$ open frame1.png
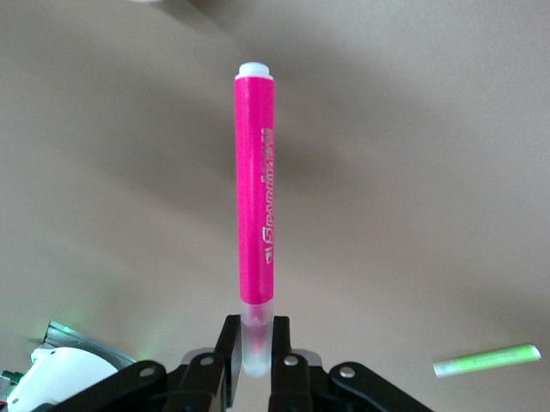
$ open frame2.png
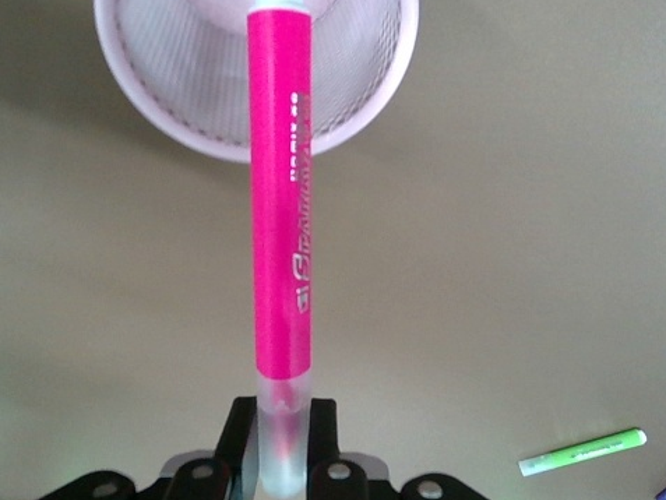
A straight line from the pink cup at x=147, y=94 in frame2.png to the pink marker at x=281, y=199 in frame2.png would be 0.088 m long.
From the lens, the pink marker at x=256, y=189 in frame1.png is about 0.121 m away.
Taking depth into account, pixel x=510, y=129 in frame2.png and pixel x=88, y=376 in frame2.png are 0.356 m apart.
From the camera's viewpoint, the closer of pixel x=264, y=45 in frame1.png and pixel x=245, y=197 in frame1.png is pixel x=245, y=197 in frame1.png.
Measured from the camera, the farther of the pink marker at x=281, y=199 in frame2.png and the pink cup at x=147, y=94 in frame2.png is the pink cup.
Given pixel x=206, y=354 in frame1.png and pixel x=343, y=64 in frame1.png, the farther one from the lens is pixel x=343, y=64 in frame1.png.
